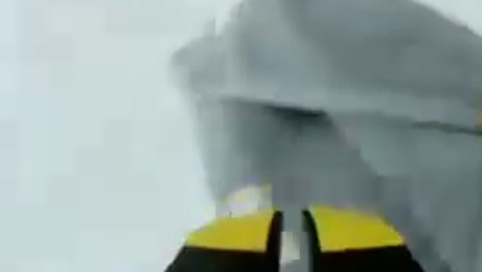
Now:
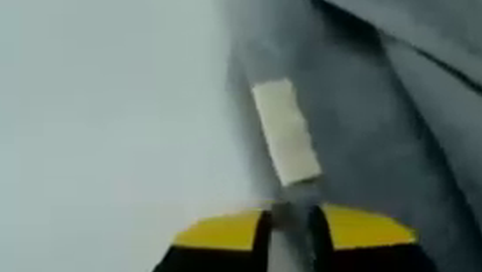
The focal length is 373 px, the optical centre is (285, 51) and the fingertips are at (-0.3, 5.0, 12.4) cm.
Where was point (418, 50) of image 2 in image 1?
[367, 114]
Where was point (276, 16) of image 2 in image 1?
[232, 128]
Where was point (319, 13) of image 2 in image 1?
[272, 113]
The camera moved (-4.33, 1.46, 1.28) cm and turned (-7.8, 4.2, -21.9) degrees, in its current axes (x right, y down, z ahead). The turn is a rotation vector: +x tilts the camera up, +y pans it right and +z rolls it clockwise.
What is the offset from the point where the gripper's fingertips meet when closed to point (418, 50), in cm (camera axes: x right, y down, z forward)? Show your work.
In image 1: (367, 114)
Lens distortion: small
Corrected for the turn = (367, 114) rotated by (7.8, -4.2, 21.9) degrees = (319, 83)
Parallax in x = 319 - 418 = -99 px
Pixels from centre = 319 - 285 = 34 px
Depth = (focal length * move right - pixels from centre * move ahead) / parallax = (373 * (-4.33) - 34 * 1.28) / (-99) = (-1615.09 - 43.52) / (-99) = -1658.61 / (-99) = 16.8 cm
Right of the camera: about 6.3 cm
Down from the camera: about -0.1 cm
From the fingertips = (right, down, depth) - fingertips = (6.3, -0.1, 16.8) - (-0.3, 5.0, 12.4) = (6.6, -5.1, 4.4) cm
If I closed now, would that point be between the fingertips? no
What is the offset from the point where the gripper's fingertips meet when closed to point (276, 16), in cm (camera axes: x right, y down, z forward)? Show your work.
In image 1: (232, 128)
Lens distortion: small
Corrected for the turn = (232, 128) rotated by (7.8, -4.2, 21.9) degrees = (190, 48)
Parallax in x = 190 - 276 = -86 px
Pixels from centre = 190 - 285 = -95 px
Depth = (focal length * move right - pixels from centre * move ahead) / parallax = (373 * (-4.33) - (-95) * 1.28) / (-86) = (-1615.09 - (-121.6)) / (-86) = -1493.49 / (-86) = 17.4 cm
Right of the camera = (x - centre x) * depth / focal length = (276 - 285) * 17.4 / 373 = -0.4 cm
Down from the camera = (y - centre y) * depth / focal length = (16 - 51) * 17.4 / 373 = -1.6 cm
From the fingertips = (right, down, depth) - fingertips = (-0.4, -1.6, 17.4) - (-0.3, 5.0, 12.4) = (-0.1, -6.6, 5.0) cm
If I closed now, would that point be between the fingertips? no
